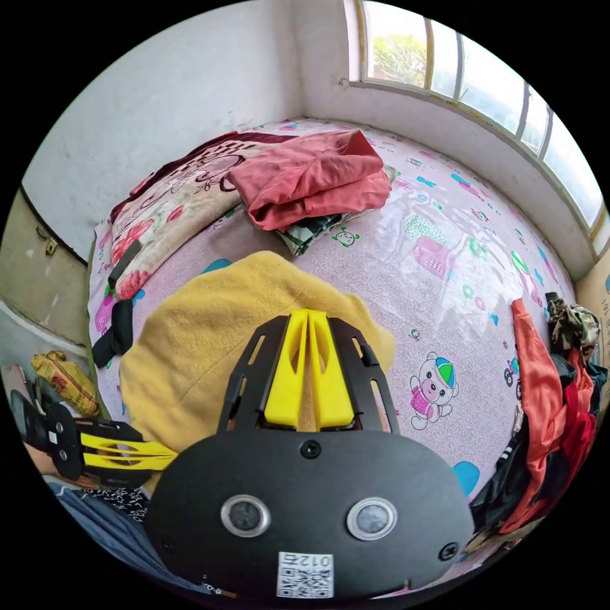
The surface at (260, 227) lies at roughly 38 cm from the camera.
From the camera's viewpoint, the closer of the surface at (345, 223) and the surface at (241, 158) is the surface at (345, 223).
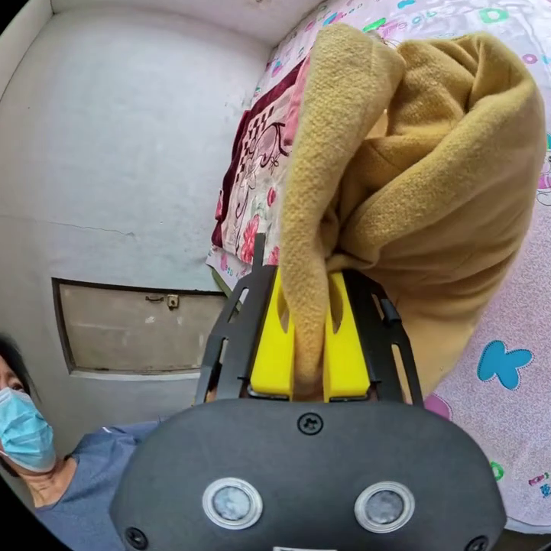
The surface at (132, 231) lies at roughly 183 cm from the camera.
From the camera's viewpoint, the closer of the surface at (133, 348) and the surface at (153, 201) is the surface at (153, 201).
